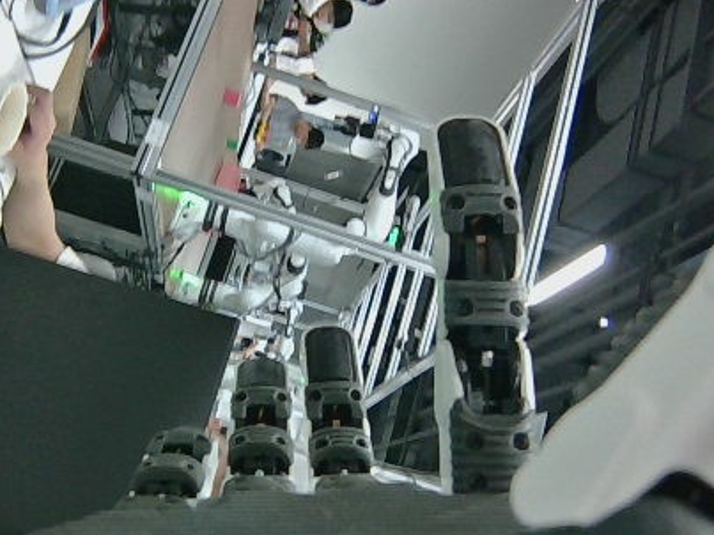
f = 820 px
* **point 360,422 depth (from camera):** 0.234 metres
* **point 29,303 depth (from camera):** 0.613 metres
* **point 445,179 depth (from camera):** 0.182 metres
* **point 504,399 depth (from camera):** 0.174 metres
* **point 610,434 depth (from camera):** 0.075 metres
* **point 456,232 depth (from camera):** 0.179 metres
